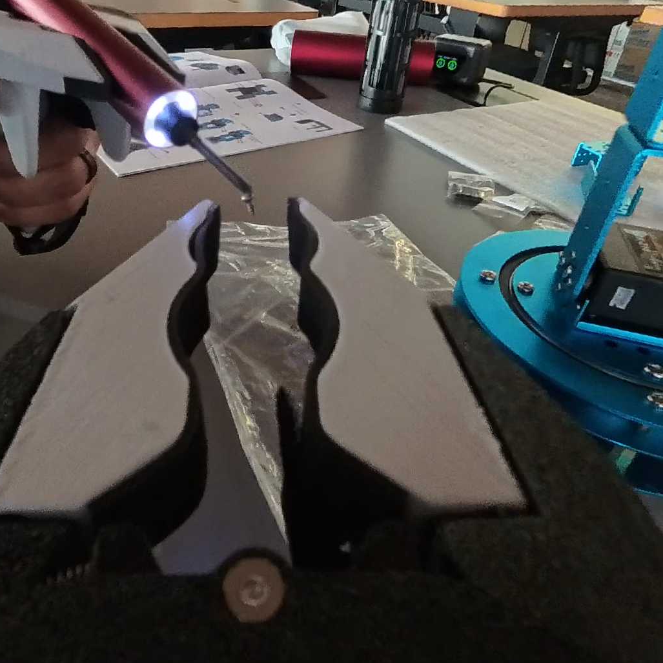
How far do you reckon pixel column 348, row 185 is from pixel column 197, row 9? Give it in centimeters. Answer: 97.5 centimeters
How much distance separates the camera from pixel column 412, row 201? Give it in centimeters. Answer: 43.8 centimeters
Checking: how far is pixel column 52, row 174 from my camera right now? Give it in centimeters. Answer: 23.0 centimeters
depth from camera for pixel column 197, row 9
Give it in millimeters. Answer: 1108 millimeters
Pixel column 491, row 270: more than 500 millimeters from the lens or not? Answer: no
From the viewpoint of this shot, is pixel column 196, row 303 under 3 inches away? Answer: no
